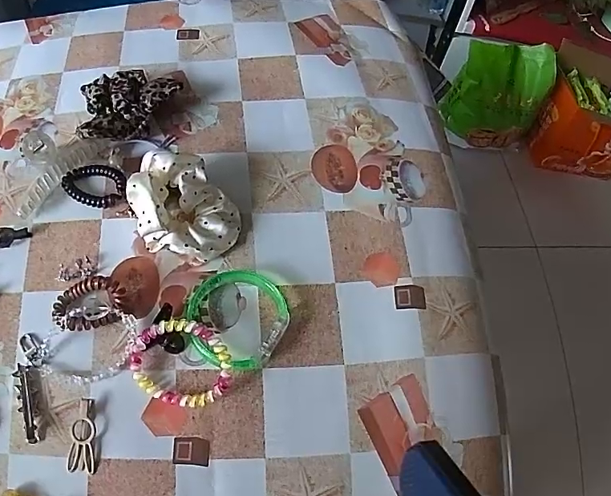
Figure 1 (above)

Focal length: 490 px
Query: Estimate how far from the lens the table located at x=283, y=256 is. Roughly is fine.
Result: Around 40 centimeters
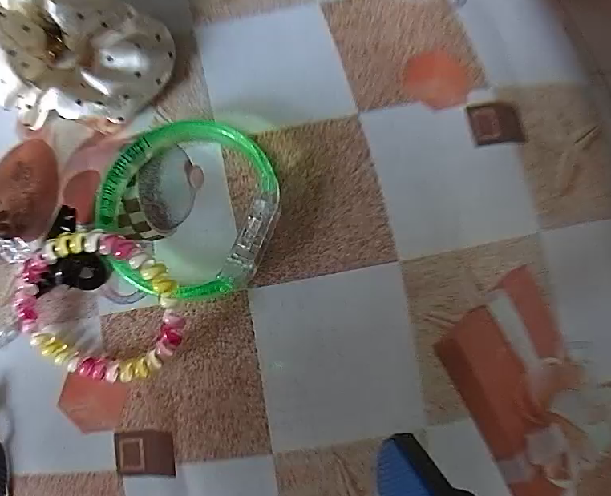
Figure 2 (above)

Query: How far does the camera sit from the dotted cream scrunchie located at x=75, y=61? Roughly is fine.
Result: Around 20 centimeters
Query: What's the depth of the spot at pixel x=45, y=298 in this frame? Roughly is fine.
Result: Around 19 centimeters
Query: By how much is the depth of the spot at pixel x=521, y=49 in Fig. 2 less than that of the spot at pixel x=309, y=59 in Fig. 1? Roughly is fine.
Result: 30 centimeters
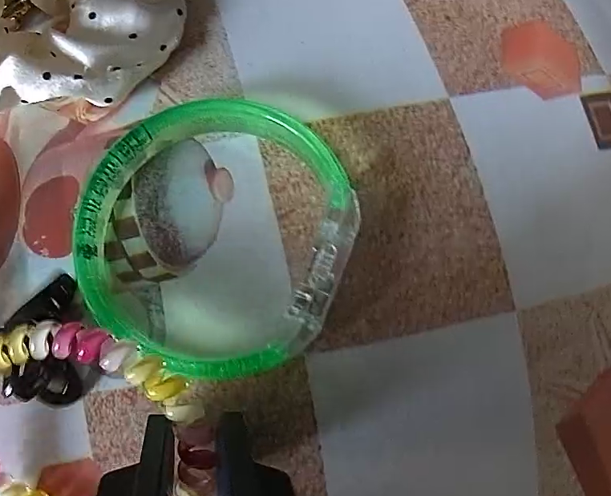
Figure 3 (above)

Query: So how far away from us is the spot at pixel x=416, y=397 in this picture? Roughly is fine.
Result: Around 13 centimeters
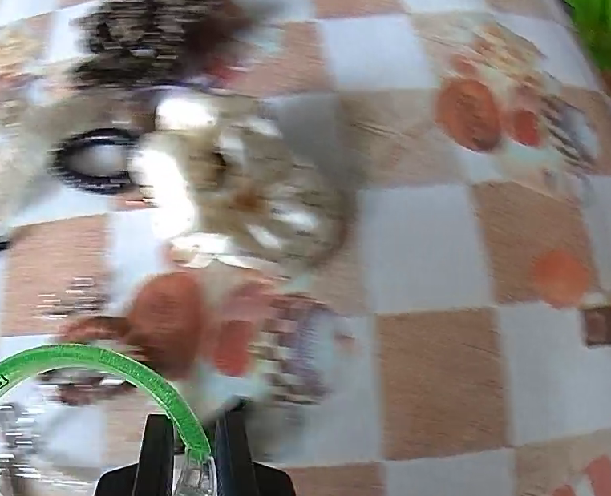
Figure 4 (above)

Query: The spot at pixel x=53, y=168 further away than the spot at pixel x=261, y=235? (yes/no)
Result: Yes
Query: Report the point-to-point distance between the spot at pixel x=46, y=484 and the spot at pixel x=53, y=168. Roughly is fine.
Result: Around 18 centimeters
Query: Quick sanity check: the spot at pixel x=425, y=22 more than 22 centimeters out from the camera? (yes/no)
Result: Yes
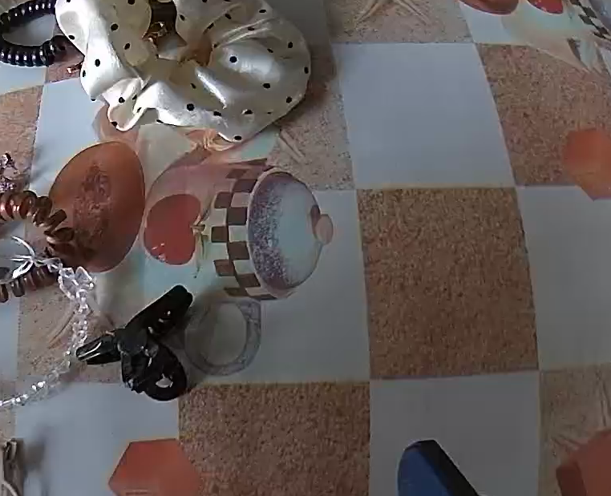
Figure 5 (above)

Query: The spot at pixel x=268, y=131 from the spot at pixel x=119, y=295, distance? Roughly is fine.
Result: Around 8 centimeters
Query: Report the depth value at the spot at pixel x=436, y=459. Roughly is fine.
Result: Around 10 centimeters
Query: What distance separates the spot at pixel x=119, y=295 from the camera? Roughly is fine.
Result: Around 16 centimeters
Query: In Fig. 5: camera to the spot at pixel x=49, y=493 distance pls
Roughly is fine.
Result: Around 14 centimeters
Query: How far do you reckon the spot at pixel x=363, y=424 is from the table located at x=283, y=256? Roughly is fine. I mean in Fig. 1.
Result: Around 15 centimeters
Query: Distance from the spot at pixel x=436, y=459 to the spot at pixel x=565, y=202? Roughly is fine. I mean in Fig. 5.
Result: Around 12 centimeters
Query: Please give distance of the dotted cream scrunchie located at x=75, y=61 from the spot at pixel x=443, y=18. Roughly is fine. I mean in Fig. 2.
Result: Around 17 centimeters
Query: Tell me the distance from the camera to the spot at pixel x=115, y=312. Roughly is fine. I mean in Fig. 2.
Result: Around 19 centimeters
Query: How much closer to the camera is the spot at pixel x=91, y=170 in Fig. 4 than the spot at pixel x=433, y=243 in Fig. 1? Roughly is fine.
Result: 16 centimeters
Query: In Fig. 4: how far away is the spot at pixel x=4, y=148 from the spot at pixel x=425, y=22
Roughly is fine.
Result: Around 29 centimeters
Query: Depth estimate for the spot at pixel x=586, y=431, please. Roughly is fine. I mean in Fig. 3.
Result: Around 12 centimeters
